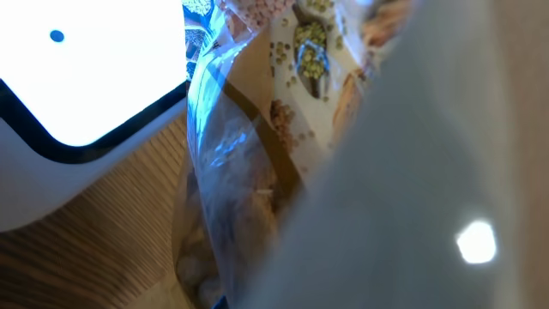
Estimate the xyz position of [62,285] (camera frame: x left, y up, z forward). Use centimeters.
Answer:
(11.5, -7.3, 15.2)

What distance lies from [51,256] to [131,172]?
6.9cm

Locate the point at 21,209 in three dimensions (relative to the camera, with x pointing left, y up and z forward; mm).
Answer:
(118, -27, 130)

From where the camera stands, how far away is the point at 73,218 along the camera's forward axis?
0.159m

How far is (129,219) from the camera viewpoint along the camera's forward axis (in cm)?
19.6

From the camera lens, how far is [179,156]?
0.253 metres

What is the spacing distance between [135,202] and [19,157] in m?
0.099

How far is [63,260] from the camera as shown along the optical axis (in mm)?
153

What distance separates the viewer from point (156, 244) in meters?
0.219

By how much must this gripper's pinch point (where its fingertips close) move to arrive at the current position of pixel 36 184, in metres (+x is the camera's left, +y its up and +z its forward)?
(0.106, 0.021, 0.029)

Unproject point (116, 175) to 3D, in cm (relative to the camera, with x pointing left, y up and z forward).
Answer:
(10.5, -1.5, 18.7)

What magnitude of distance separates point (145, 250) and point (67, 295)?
0.058m

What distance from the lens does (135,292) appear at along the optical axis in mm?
197

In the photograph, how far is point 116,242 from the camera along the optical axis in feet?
0.606

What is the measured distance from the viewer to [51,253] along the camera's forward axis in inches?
5.81

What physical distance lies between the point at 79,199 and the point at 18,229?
0.104ft

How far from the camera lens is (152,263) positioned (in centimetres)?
21.3

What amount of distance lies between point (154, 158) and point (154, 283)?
0.098 meters
